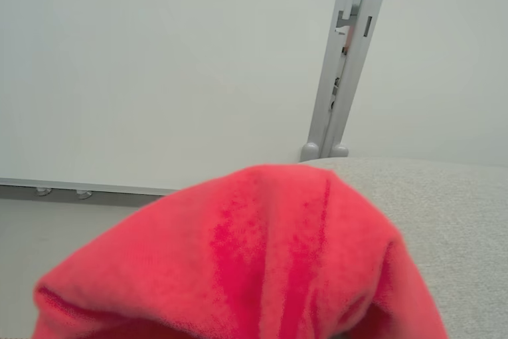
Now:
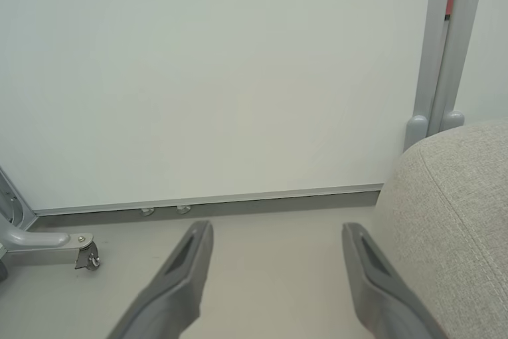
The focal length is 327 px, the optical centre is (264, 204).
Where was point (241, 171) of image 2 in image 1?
[146, 165]
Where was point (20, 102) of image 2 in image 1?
out of view
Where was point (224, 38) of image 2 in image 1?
[141, 37]
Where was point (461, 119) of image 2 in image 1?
[346, 152]
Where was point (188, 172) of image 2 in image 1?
[91, 158]
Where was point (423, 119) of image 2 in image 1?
[315, 146]
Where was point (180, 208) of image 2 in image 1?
[80, 192]
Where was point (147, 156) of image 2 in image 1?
[49, 135]
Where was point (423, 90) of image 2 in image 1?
[317, 121]
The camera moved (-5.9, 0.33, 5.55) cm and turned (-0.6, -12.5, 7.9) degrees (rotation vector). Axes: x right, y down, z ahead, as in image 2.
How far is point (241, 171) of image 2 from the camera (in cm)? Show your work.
In image 1: (146, 165)
Lens distortion: small
Without the rotation = (146, 165) rotated by (0.6, 12.5, -7.9) degrees = (217, 175)
Shift in x = 217 - 241 = -24 px
Pixels from centre = 217 - 264 = -47 px
Depth = (focal length * move right - pixels from centre * move ahead) / shift = (327 * (-5.9) - (-47) * 5.55) / (-24) = (-1929.3 - (-260.85)) / (-24) = -1668.45 / (-24) = 69.5 cm
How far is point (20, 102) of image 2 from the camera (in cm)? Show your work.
In image 1: out of view, so can't triangulate
Depth ≈ 62.7 cm
